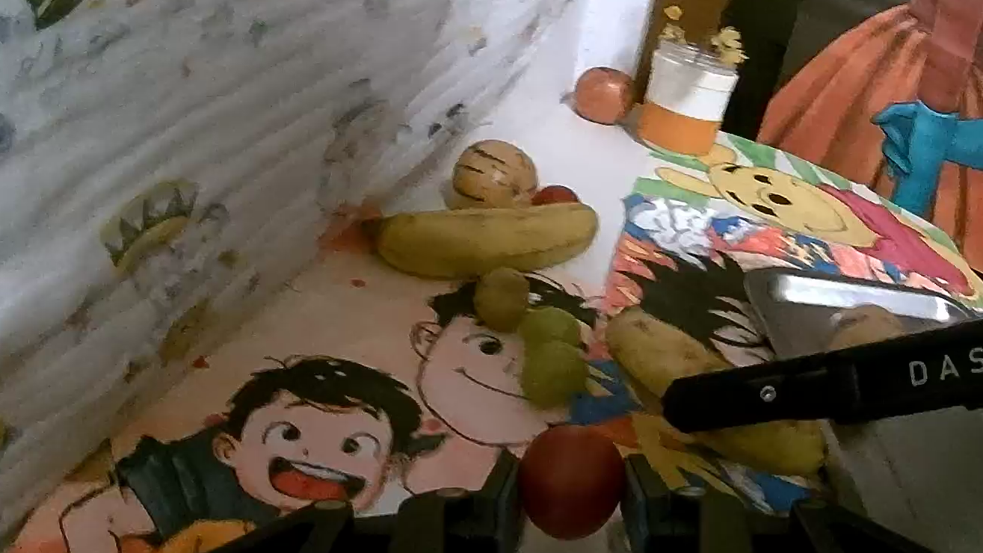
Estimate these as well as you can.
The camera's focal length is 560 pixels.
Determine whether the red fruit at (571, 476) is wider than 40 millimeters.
No
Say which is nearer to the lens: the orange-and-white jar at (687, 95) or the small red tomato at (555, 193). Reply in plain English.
Should be the small red tomato.
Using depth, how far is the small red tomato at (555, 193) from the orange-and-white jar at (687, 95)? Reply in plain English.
I'd say 221 millimeters.
